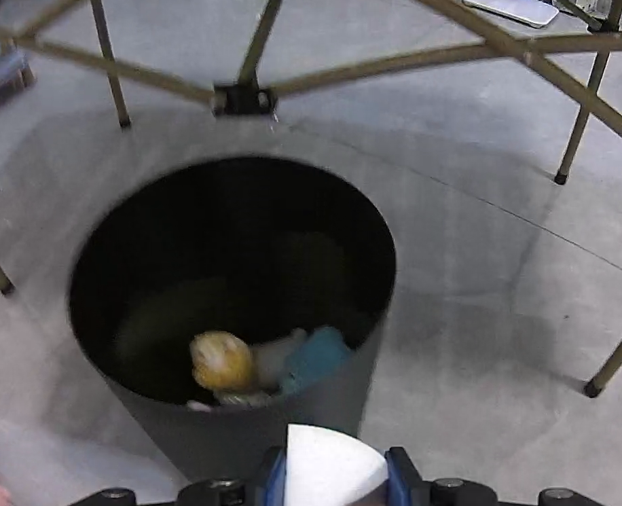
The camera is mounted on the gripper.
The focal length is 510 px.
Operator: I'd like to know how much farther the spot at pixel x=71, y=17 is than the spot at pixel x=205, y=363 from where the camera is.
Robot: 1062 mm
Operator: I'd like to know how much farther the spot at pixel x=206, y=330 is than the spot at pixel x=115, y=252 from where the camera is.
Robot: 141 mm
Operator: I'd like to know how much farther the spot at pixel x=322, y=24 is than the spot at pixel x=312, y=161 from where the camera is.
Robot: 460 mm
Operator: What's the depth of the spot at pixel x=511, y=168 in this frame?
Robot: 845 mm
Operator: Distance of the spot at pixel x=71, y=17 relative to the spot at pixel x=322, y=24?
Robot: 939 mm
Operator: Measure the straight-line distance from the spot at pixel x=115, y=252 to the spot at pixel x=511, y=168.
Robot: 711 mm
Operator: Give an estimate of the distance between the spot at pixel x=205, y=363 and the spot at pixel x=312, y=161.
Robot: 464 mm
